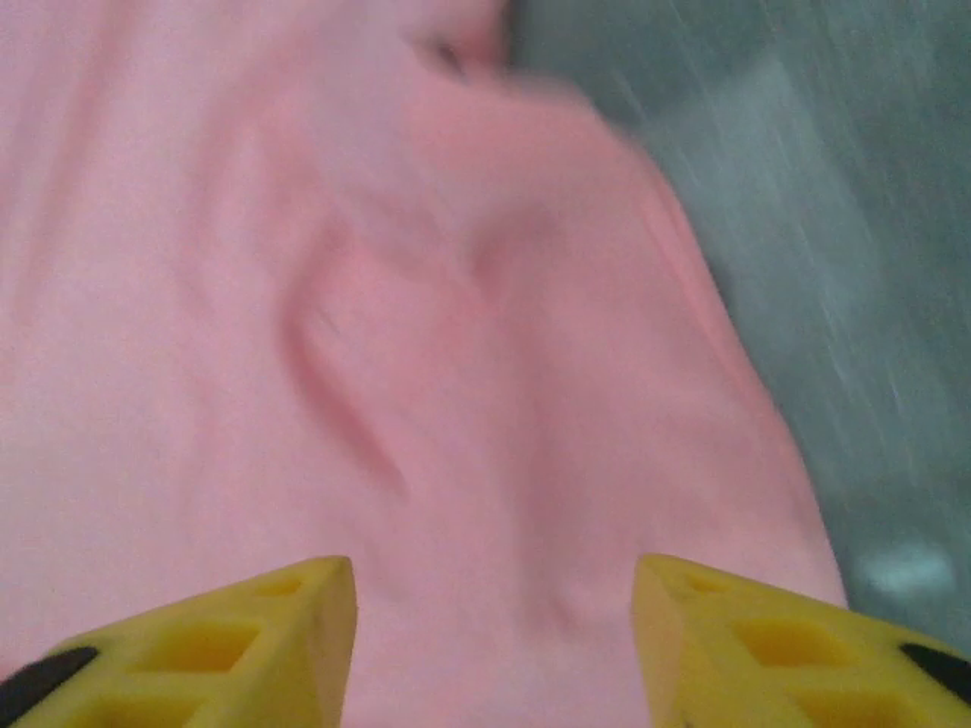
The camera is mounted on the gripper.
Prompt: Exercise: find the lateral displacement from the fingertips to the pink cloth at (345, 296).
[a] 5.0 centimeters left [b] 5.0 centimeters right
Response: [a] 5.0 centimeters left

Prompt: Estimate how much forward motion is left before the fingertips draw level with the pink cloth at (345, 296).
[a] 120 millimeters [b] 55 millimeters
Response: [a] 120 millimeters

